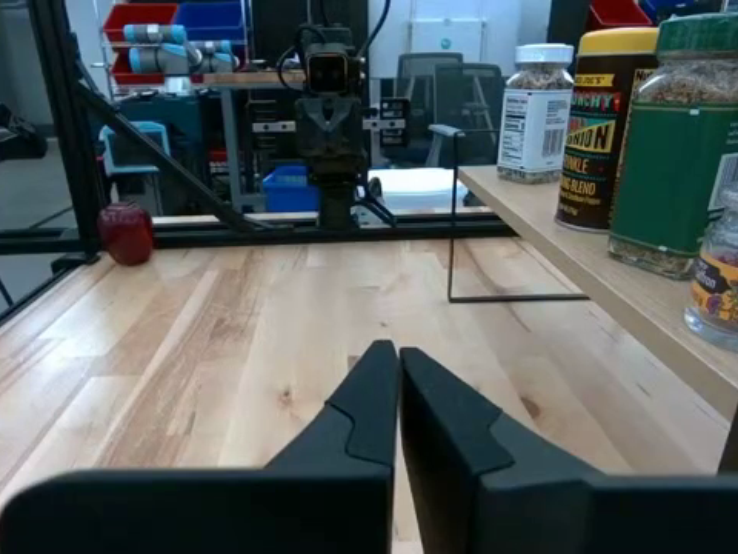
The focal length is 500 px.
In this image, which is closer: the point at (x=13, y=454) or the point at (x=262, y=125)?
A: the point at (x=13, y=454)
B: the point at (x=262, y=125)
A: the point at (x=13, y=454)
In this image, which is closer: the point at (x=225, y=347) or the point at (x=205, y=116)?
A: the point at (x=205, y=116)
B: the point at (x=225, y=347)
B: the point at (x=225, y=347)
In this image, which is closer: the point at (x=283, y=200) or the point at (x=442, y=159)?
A: the point at (x=442, y=159)
B: the point at (x=283, y=200)
B: the point at (x=283, y=200)
Tell me how far into the scene the point at (x=643, y=462) sits, measured from the camera.
A: 64.3 cm
B: 32.6 cm
B: 32.6 cm
